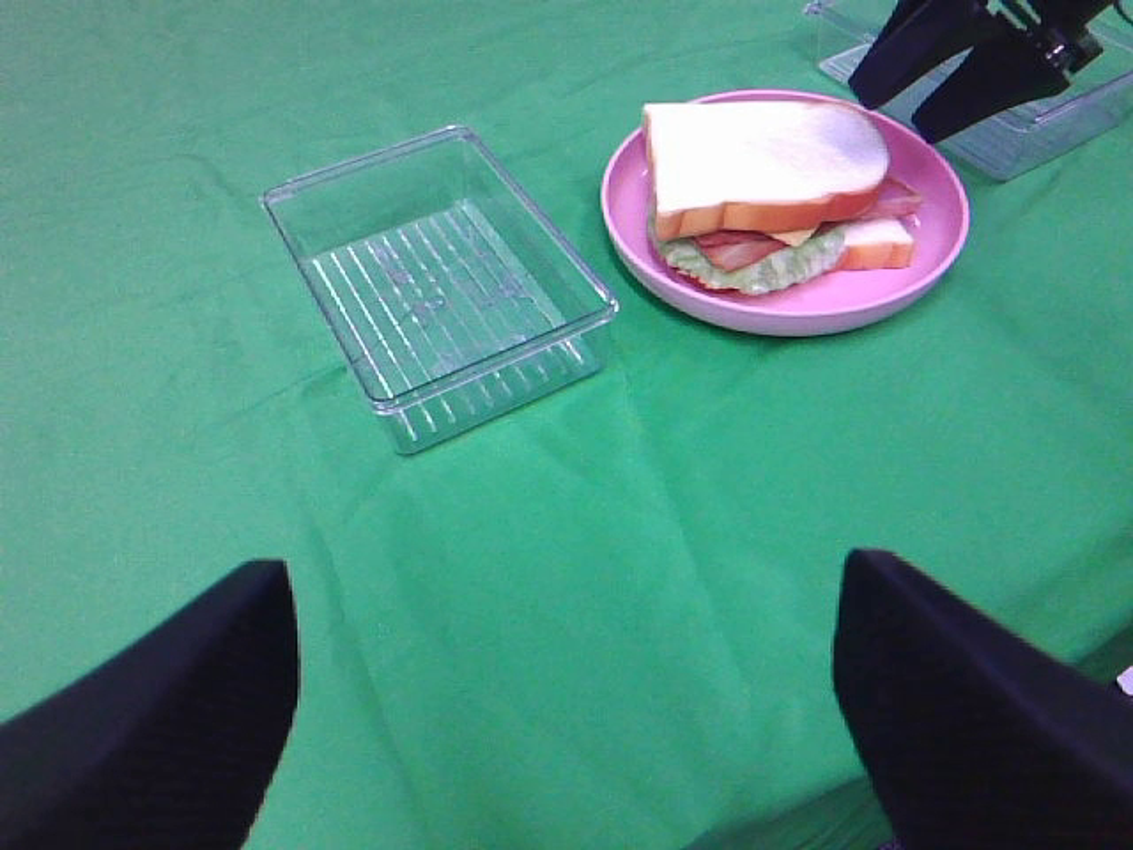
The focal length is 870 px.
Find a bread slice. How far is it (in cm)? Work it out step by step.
Location: (772, 167)
Edges: (652, 172), (887, 155)
Apparent size = sqrt((887 - 652)^2 + (172 - 155)^2) = 236 px
True size: about 13.5 cm
Distance from the camera = focal length * true size / apparent size = 870 * 13.5 / 236 = 49.8 cm
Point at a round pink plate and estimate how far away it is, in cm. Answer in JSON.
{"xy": [836, 301], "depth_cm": 49.1}
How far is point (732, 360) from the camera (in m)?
0.471
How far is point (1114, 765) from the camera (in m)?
0.069
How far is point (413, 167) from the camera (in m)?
0.538
